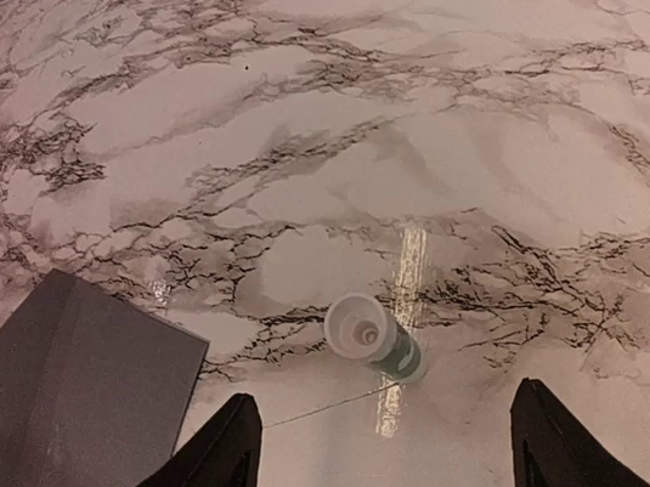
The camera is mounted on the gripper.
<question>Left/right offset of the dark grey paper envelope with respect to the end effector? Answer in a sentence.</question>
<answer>Lining my fingers up with the dark grey paper envelope takes a sideways move of 16.0 cm left.</answer>
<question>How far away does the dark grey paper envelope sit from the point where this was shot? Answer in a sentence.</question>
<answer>In this image, the depth of the dark grey paper envelope is roughly 19.0 cm.</answer>
